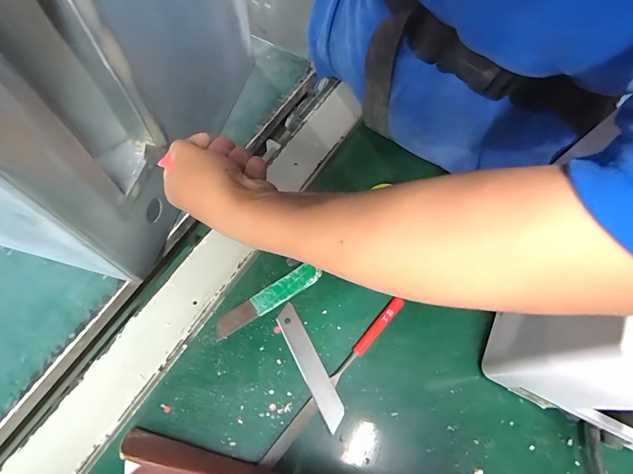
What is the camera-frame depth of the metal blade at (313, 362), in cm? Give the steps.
Opposite edges: (282, 309), (339, 424)
True size parallel to the image plane ~ 10.4 cm
Size in the image = sqrt((339 - 282)**2 + (424 - 309)**2) = 128 px
Focal length ~ 360 px
Distance from the camera = focal length * true size / size in the image = 360 * 10.4 / 128 = 29.2 cm
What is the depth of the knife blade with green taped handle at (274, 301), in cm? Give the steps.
Opposite edges: (215, 335), (318, 268)
True size parallel to the image plane ~ 10.6 cm
Size in the image = sqrt((318 - 215)**2 + (335 - 268)**2) = 123 px
Distance from the camera = focal length * true size / size in the image = 360 * 10.6 / 123 = 31.0 cm
